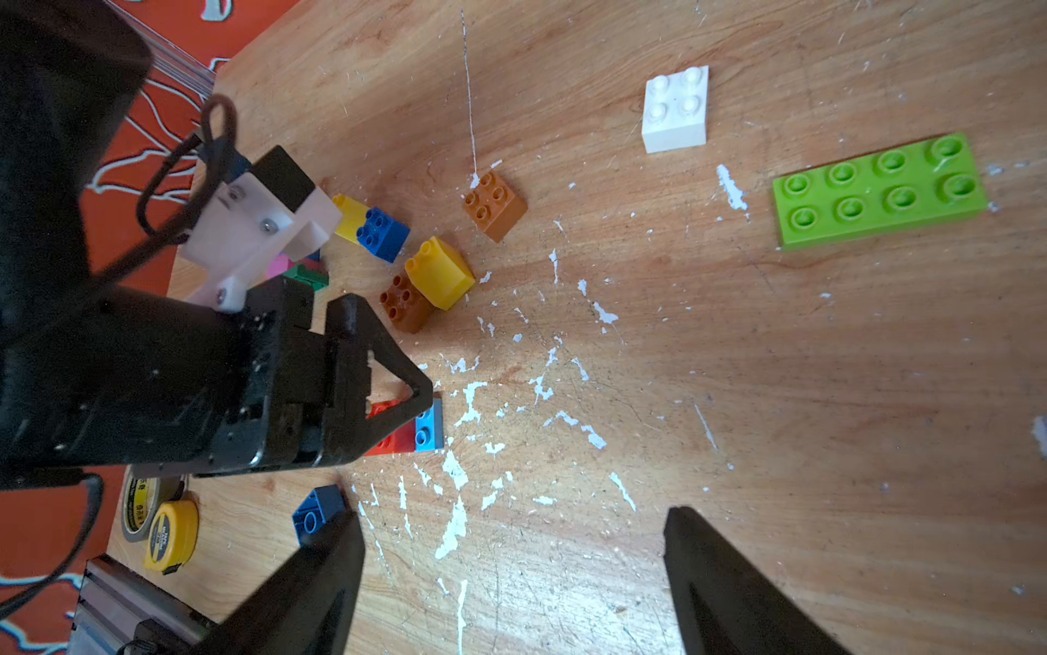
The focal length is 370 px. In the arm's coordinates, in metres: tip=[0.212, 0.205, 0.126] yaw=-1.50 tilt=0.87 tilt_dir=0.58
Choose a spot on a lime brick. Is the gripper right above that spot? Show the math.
Lime brick: at (914, 185)
Where the gripper would land: (623, 479)
Offset right in the image: about 0.129 m
Offset up in the image: about 0.114 m
Image right, in the arm's axes = (cos(yaw), sin(yaw)) = (cos(-1.50), sin(-1.50)) = (0.071, -0.997)
Image up, in the arm's axes = (-sin(yaw), cos(yaw)) = (0.997, 0.071)
Move = offset right * image right + offset up * image up = 0.129 * (0.071, -0.997) + 0.114 * (0.997, 0.071) = (0.123, -0.121) m
Goal = tip + move = (0.212, 0.205) + (0.123, -0.121) = (0.335, 0.084) m
Distance to move = sqrt(0.123^2 + (-0.121)^2) = 0.173 m
Lined up (within 0.02 m)? 0.173 >= 0.02, so no
